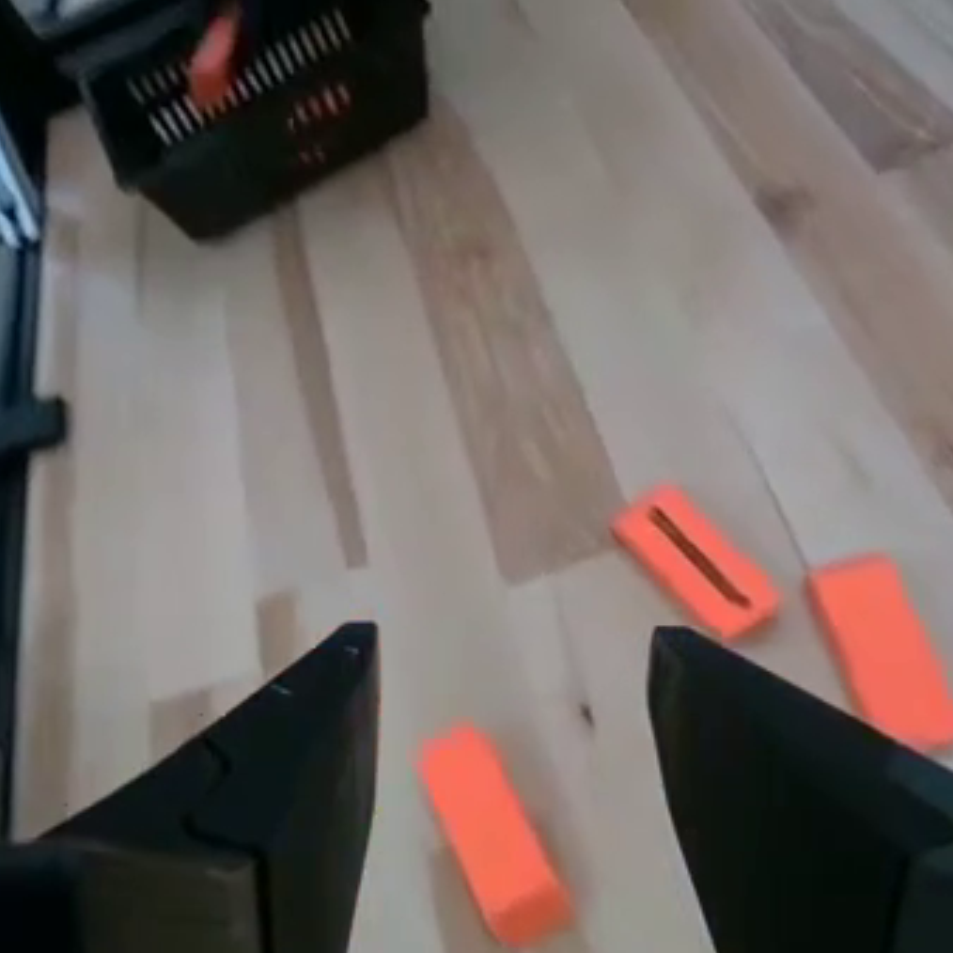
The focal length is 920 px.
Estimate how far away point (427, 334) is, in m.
0.368
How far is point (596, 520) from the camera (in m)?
0.302
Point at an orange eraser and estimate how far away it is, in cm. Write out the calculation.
Position in the image: (525, 906)
Edges: (442, 740), (541, 936)
Size in the image = sqrt((541 - 442)^2 + (936 - 740)^2) = 220 px
Physical size ≈ 5.8 cm
Distance = focal length * physical size / size in the image = 920 * 5.8 / 220 = 24.3 cm
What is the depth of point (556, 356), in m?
0.342
